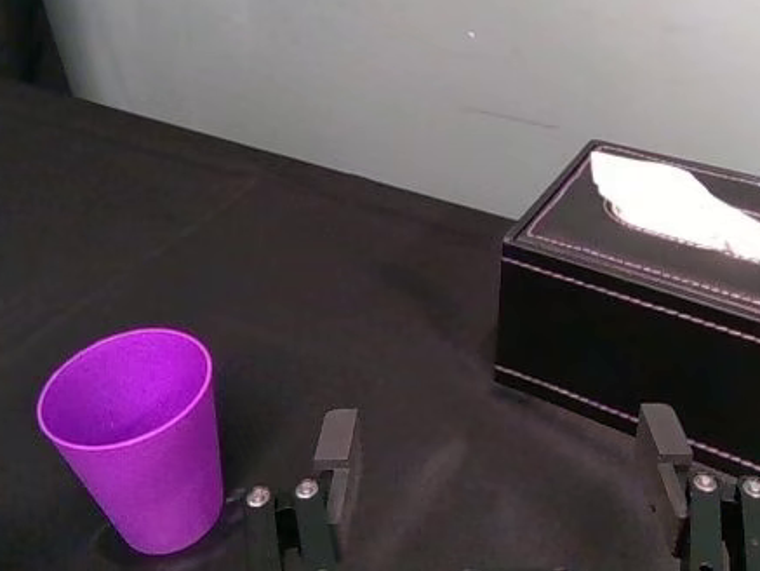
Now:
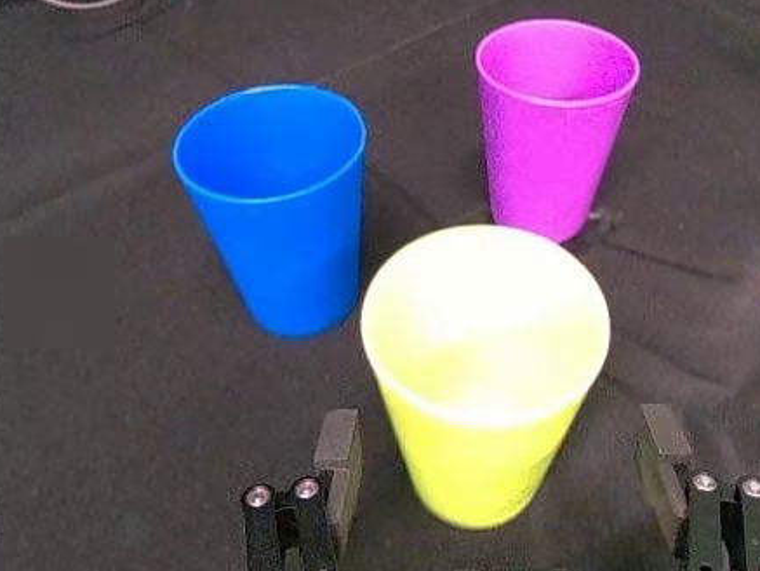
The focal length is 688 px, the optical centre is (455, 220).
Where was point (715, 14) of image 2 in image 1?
[370, 228]
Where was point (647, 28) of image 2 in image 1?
[305, 257]
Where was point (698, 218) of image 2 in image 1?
hidden
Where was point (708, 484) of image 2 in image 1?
on the gripper
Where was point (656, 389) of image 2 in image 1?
out of view
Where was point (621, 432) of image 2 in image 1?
out of view
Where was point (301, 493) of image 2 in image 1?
on the gripper
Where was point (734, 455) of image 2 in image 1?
out of view
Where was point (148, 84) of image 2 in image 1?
out of view
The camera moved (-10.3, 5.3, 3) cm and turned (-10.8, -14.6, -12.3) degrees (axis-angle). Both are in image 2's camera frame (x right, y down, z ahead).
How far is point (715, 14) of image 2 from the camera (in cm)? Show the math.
In image 1: (370, 228)
Lens distortion: small
With the camera's turn undone = (370, 228) rotated by (10.8, 14.6, 12.3) degrees = (560, 98)
Disparity in x = 560 − 715 = -155 px
Pixels from centre = 560 − 455 = 105 px
Depth = (focal length × move right − pixels from centre × move ahead) / disparity = (688 × (-10.3) − 105 × 3) / (-155) = (-7086.4 − 315) / (-155) = -7401.4 / (-155) = 47.8 cm
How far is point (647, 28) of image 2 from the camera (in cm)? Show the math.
In image 1: (305, 257)
Lens distortion: small
With the camera's turn undone = (305, 257) rotated by (10.8, 14.6, 12.3) degrees = (491, 114)
Disparity in x = 491 − 647 = -156 px
Pixels from centre = 491 − 455 = 36 px
Depth = (focal length × move right − pixels from centre × move ahead) / disparity = (688 × (-10.3) − 36 × 3) / (-156) = (-7086.4 − 108) / (-156) = -7194.4 / (-156) = 46.1 cm
